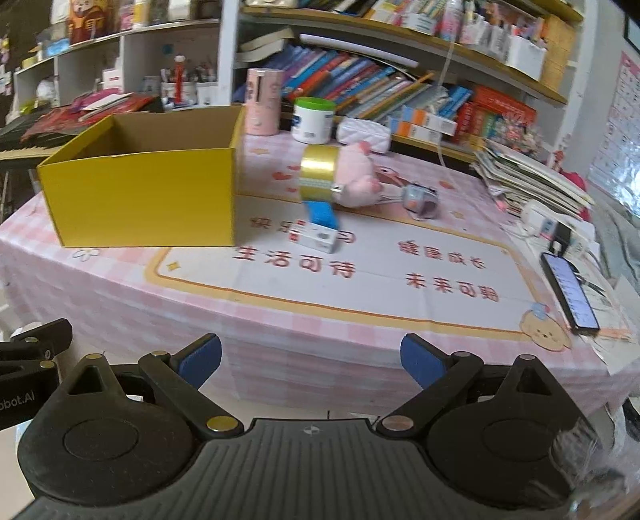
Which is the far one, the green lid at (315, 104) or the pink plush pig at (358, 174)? green lid
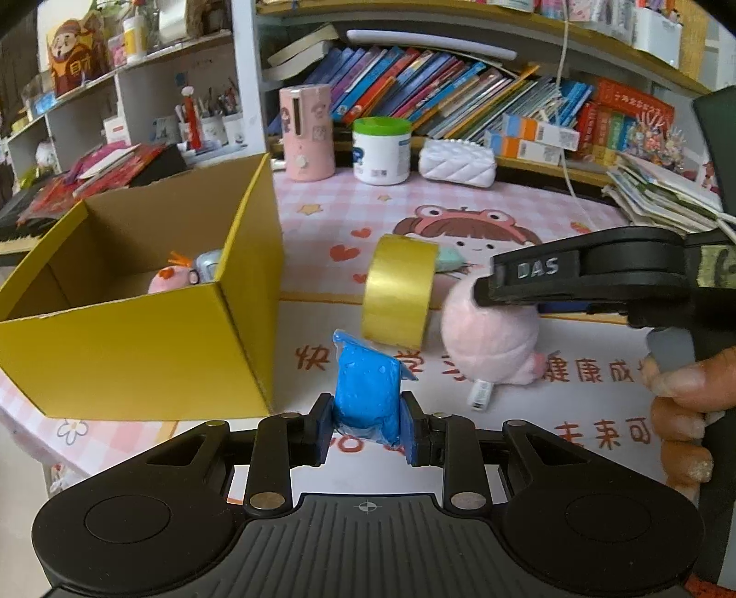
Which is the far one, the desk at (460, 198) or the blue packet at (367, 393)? desk
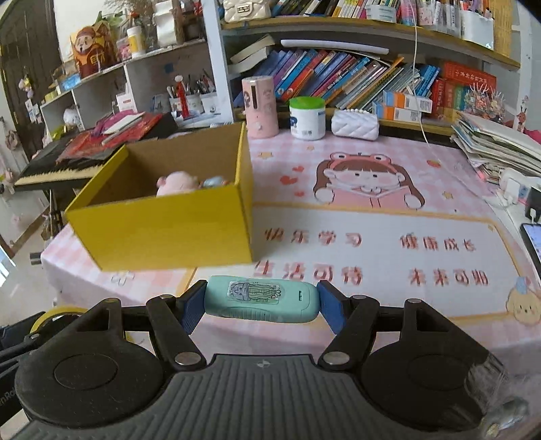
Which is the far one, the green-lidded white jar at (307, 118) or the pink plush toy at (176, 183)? green-lidded white jar
